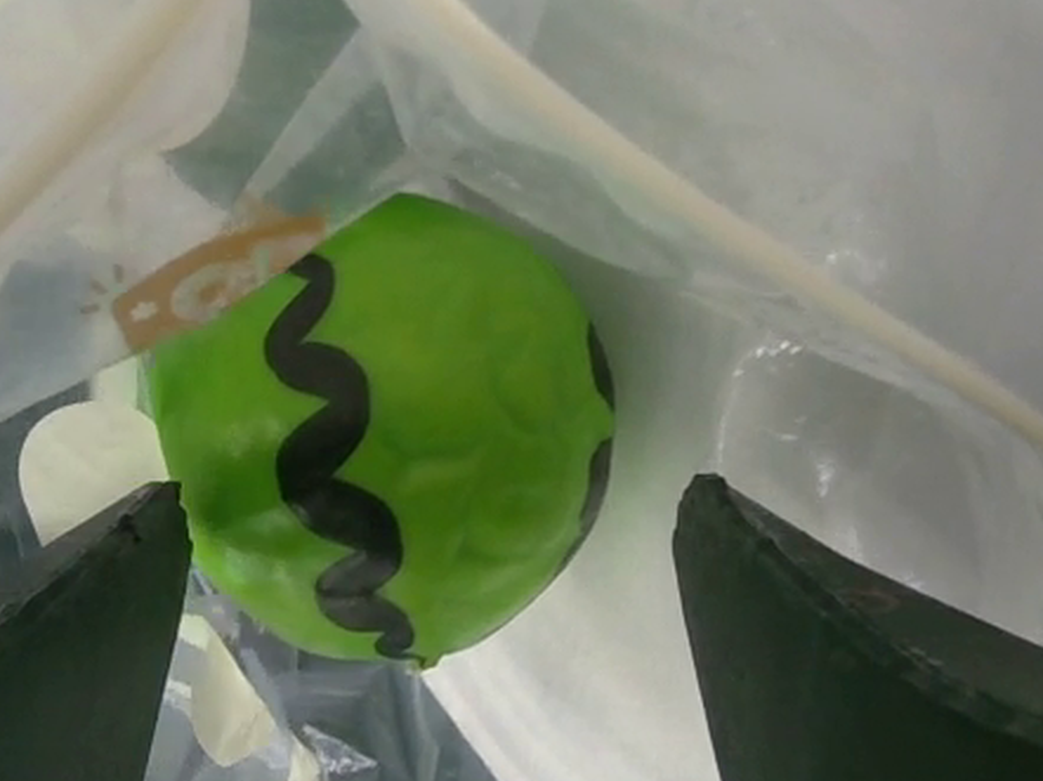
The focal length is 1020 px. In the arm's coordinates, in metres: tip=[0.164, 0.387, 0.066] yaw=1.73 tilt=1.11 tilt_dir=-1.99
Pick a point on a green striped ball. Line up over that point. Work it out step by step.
Green striped ball: pixel (383, 425)
Spot straight below the gripper: (418, 492)
Gap right in the picture ≈ 0.003 m
Gap up in the picture ≈ 0.013 m
Picture right, in the arm's axes = (cos(yaw), sin(yaw)) = (cos(1.73), sin(1.73)) = (-0.159, 0.987)
Picture up, in the arm's axes = (-sin(yaw), cos(yaw)) = (-0.987, -0.159)
Move = gap right · picture right + gap up · picture up = 0.003 · (-0.159, 0.987) + 0.013 · (-0.987, -0.159) = (-0.013, 0.001) m
New position = tip + move = (0.164, 0.387) + (-0.013, 0.001) = (0.151, 0.388) m
Distance to move = √((-0.013)² + 0.001²) = 0.013 m
Lined up already (within 0.02 m)? 0.013 < 0.02, so yes
